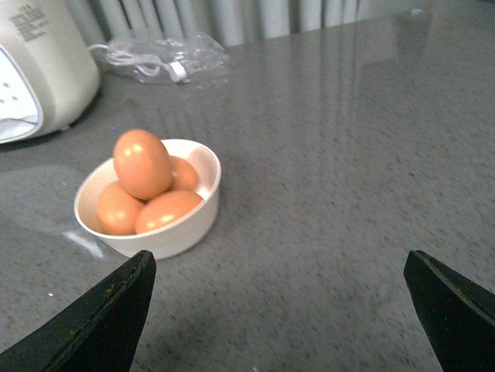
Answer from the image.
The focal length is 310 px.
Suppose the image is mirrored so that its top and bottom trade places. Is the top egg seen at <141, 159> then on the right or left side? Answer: left
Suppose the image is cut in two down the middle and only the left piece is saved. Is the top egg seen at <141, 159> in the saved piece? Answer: yes
